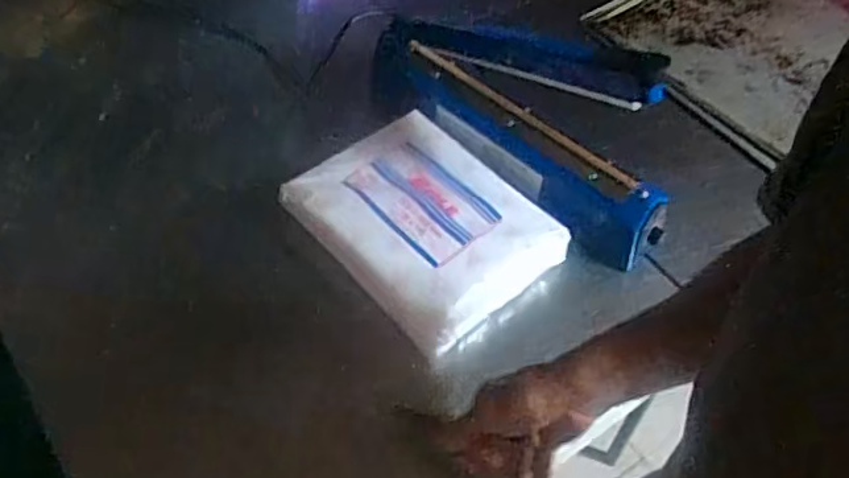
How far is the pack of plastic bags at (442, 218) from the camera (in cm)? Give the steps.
Edges: (355, 142), (508, 302)
Physical span ~ 23.2 cm
Span in pixels = sqrt((508 - 355)**2 + (302 - 142)**2) = 221 px
Focal length ~ 750 px
Distance = focal length * physical span / span in pixels = 750 * 23.2 / 221 = 78.7 cm
